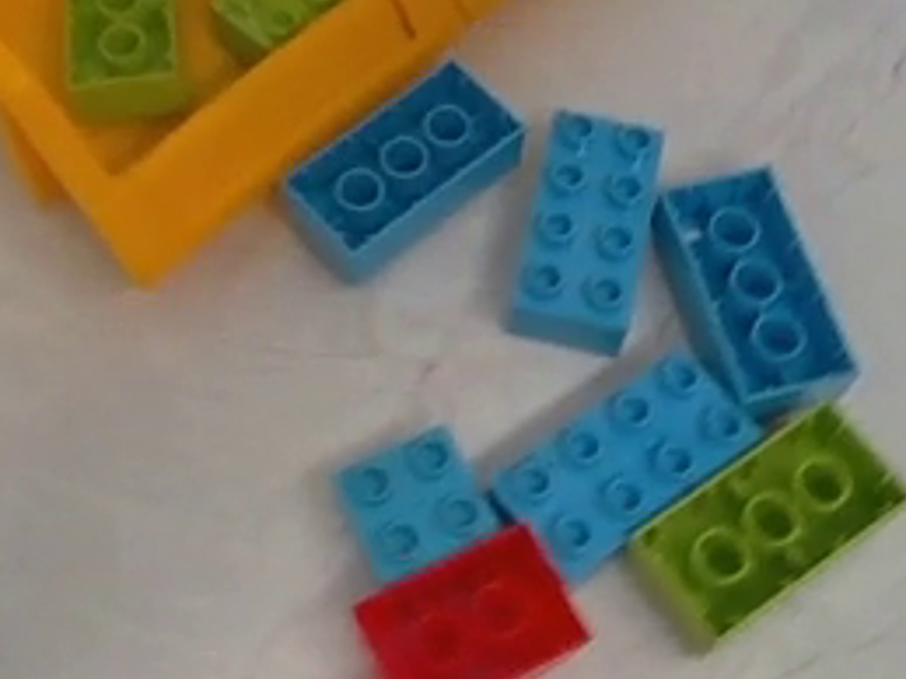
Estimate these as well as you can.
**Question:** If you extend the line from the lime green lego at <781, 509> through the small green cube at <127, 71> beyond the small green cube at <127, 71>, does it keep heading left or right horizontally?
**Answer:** left

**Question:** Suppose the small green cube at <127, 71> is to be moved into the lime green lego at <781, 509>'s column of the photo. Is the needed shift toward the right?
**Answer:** yes

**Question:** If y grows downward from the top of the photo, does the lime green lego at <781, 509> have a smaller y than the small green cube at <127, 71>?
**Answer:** no

